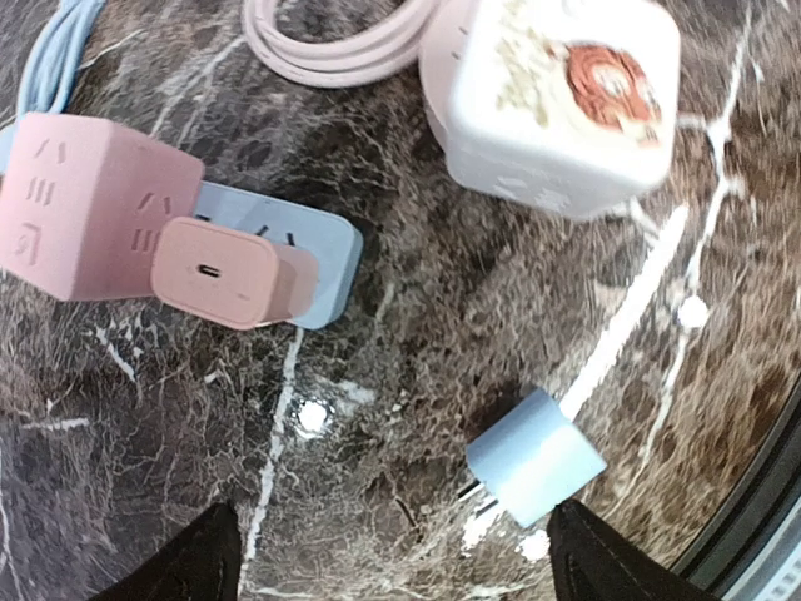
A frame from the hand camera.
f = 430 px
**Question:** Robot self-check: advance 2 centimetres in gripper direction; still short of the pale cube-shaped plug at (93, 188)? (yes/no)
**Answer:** yes

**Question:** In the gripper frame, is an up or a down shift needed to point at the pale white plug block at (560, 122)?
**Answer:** up

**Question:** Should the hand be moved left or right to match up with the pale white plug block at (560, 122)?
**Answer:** right

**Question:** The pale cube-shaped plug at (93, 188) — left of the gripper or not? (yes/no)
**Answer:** yes

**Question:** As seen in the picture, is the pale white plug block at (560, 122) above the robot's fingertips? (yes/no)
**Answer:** yes

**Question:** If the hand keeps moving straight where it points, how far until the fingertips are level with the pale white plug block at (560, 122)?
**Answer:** ~1.3 inches

